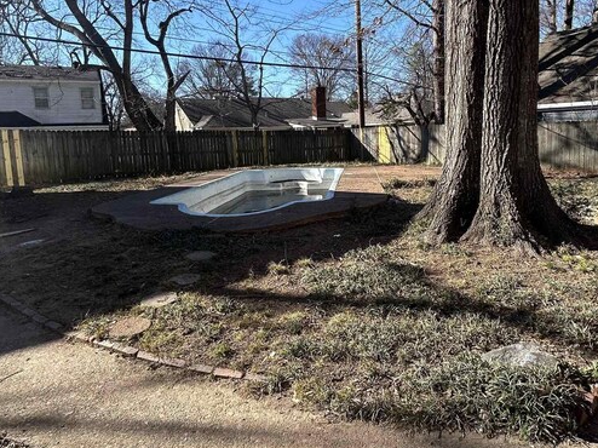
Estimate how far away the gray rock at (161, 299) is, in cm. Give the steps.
Endpoints: (140, 306), (177, 295)
True span: about 31.3 cm
Span in the image = sqrt((177 - 140)^2 + (306 - 295)^2) = 39 px
Focal length: about 480 px
Depth = focal length * true span / span in the image = 480 * 31.3 / 39 = 385.2 cm
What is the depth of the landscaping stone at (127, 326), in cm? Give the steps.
Endpoints: (111, 337), (149, 318)
True span: about 30.0 cm
Span in the image = sqrt((149 - 111)^2 + (337 - 318)^2) = 42 px
Depth = focal length * true span / span in the image = 480 * 30.0 / 42 = 342.9 cm
